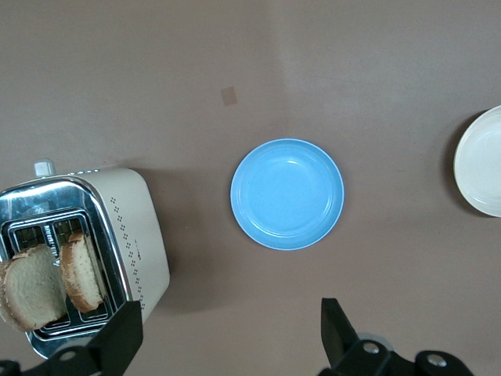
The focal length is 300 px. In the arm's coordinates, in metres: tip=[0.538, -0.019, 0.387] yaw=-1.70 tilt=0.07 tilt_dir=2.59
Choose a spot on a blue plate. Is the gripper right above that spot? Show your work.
Blue plate: pixel (287, 189)
Where the gripper would land: (253, 193)
Gap right in the image ≈ 0.062 m
Gap up in the image ≈ 0.005 m
Image right, in the arm's axes = (cos(yaw), sin(yaw)) = (cos(-1.70), sin(-1.70)) = (-0.129, -0.992)
Image up, in the arm's axes = (-sin(yaw), cos(yaw)) = (0.992, -0.129)
Move = gap right × image right + gap up × image up = 0.062 × (-0.129, -0.992) + 0.005 × (0.992, -0.129) = (-0.003, -0.062) m
Goal = tip + move = (0.538, -0.019) + (-0.003, -0.062) = (0.535, -0.081) m
Length of the move = √((-0.003)² + (-0.062)²) = 0.062 m
Lined up (within 0.02 m)? 0.062 ≥ 0.02, so no
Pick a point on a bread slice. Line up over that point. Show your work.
Bread slice: pixel (32, 286)
Where the gripper would land: (253, 193)
Gap right in the image ≈ -0.275 m
Gap up in the image ≈ -0.085 m
Image right, in the arm's axes = (cos(yaw), sin(yaw)) = (cos(-1.70), sin(-1.70)) = (-0.129, -0.992)
Image up, in the arm's axes = (-sin(yaw), cos(yaw)) = (0.992, -0.129)
Move = gap right × image right + gap up × image up = -0.275 × (-0.129, -0.992) + (-0.085) × (0.992, -0.129) = (-0.049, 0.284) m
Goal = tip + move = (0.538, -0.019) + (-0.049, 0.284) = (0.489, 0.265) m
Length of the move = √((-0.049)² + 0.284²) = 0.288 m
Lined up to begin with (within 0.02 m)? 0.288 ≥ 0.02, so no
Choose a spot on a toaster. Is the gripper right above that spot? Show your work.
Toaster: pixel (103, 204)
Where the gripper would land: (253, 193)
Gap right in the image ≈ -0.188 m
Gap up in the image ≈ 0.014 m (as if seen from straight overhead; perspective puts the point's pixel below the landing spot)
Image right, in the arm's axes = (cos(yaw), sin(yaw)) = (cos(-1.70), sin(-1.70)) = (-0.129, -0.992)
Image up, in the arm's axes = (-sin(yaw), cos(yaw)) = (0.992, -0.129)
Move = gap right × image right + gap up × image up = -0.188 × (-0.129, -0.992) + 0.014 × (0.992, -0.129) = (0.038, 0.185) m
Goal = tip + move = (0.538, -0.019) + (0.038, 0.185) = (0.576, 0.166) m
Length of the move = √(0.038² + 0.185²) = 0.189 m
Lined up (within 0.02 m)? 0.189 ≥ 0.02, so no
